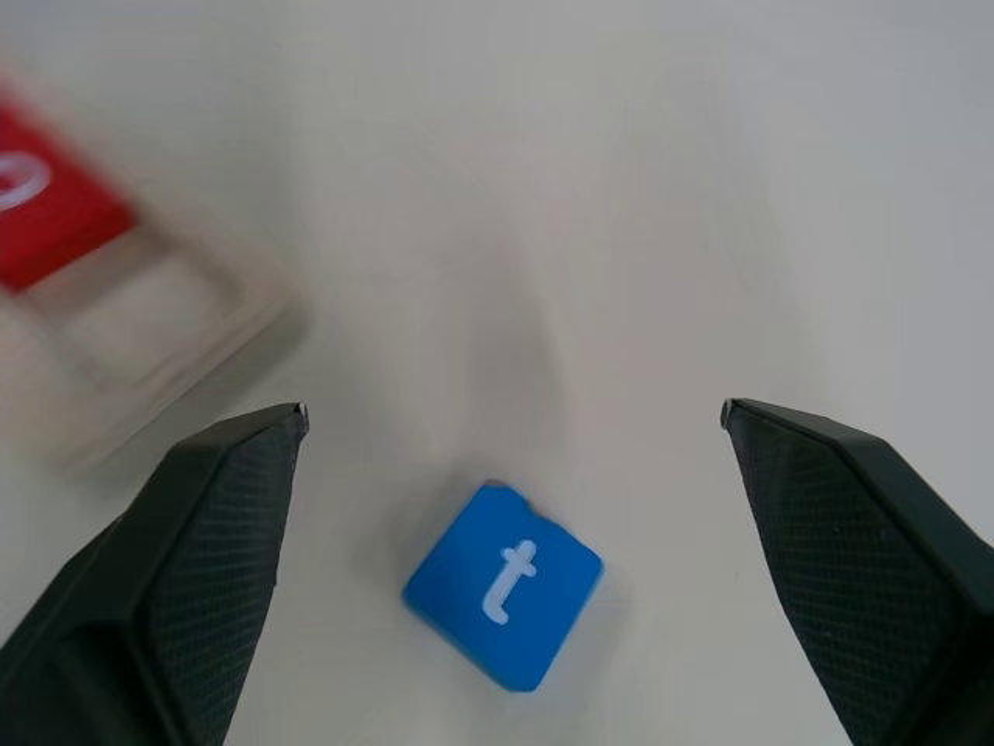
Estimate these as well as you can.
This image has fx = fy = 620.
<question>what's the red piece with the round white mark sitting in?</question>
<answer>a pale wooden-looking tray</answer>
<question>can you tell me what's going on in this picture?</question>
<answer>a dark two-fingered gripper is open above a plain white surface. there's a blue block with a white letter t on it between the fingers, and at the left edge a blurry red piece sits in a pale tray or holder.</answer>
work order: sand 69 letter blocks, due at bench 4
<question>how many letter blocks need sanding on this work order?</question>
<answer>the work order says 69 letter blocks need sanding.</answer>
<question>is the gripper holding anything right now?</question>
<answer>no, it's open and empty</answer>
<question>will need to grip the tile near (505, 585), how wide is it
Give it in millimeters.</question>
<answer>33 mm</answer>
